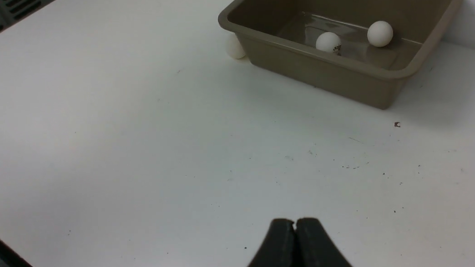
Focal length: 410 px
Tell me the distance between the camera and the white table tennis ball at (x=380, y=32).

65.3 cm.

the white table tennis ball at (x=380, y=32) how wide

4.0 cm.

